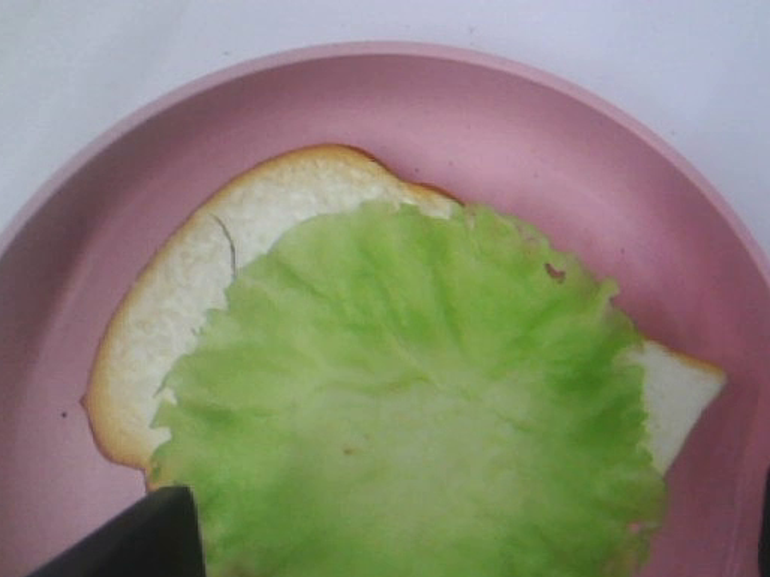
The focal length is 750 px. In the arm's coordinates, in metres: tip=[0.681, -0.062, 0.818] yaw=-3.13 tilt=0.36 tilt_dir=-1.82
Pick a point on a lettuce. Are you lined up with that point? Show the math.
Lettuce: pixel (405, 418)
Spot straight below the gripper: (442, 461)
Gap right in the picture ≈ -0.008 m
Gap up in the picture ≈ 0.009 m
Picture right, in the arm's axes = (cos(yaw), sin(yaw)) = (cos(-3.13), sin(-3.13)) = (-1.000, -0.012)
Picture up, in the arm's axes = (-sin(yaw), cos(yaw)) = (0.012, -1.000)
Move = gap right * picture right + gap up * picture up = -0.008 * (-1.000, -0.012) + 0.009 * (0.012, -1.000) = (0.008, -0.009) m
New position = tip + move = (0.681, -0.062) + (0.008, -0.009) = (0.689, -0.071) m
Length of the move = sqrt(0.008^2 + (-0.009)^2) = 0.012 m
Lined up (within 0.02 m)? 0.012 < 0.02, so yes
